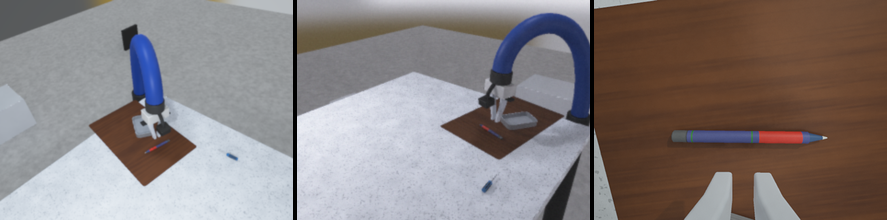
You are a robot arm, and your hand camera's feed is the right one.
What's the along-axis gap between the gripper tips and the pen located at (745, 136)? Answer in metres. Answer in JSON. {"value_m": 0.04}
